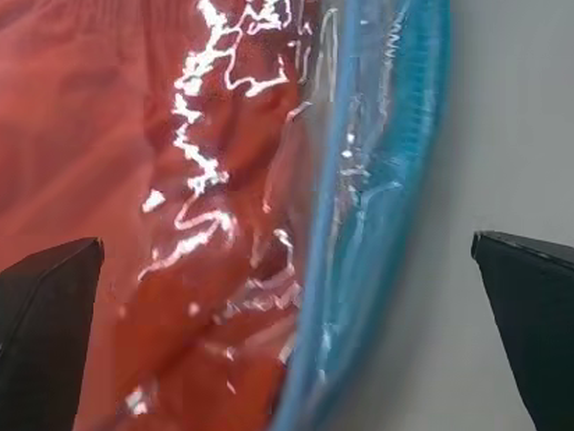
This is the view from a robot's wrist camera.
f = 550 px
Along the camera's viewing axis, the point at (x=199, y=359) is 11 cm out.
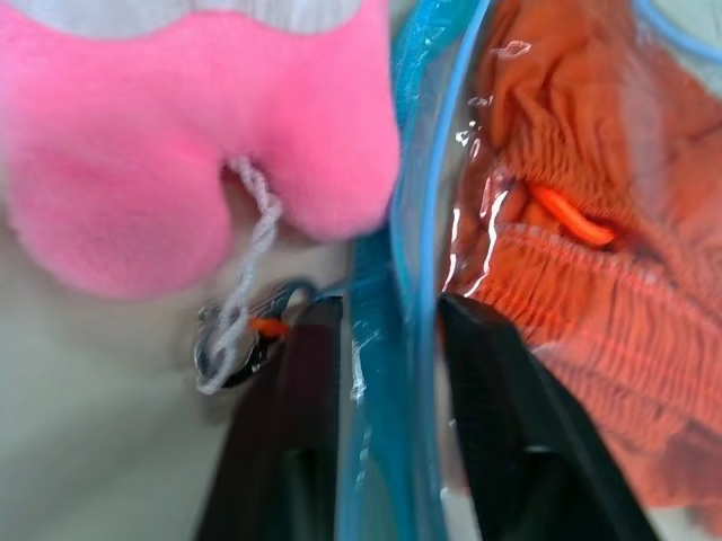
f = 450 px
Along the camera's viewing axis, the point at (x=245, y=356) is 9 cm out.
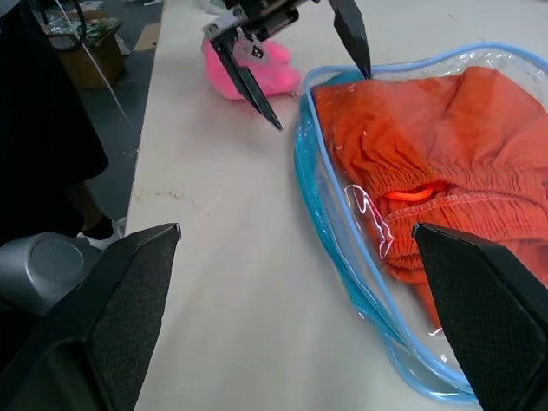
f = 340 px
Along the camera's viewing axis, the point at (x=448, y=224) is 19 cm out.
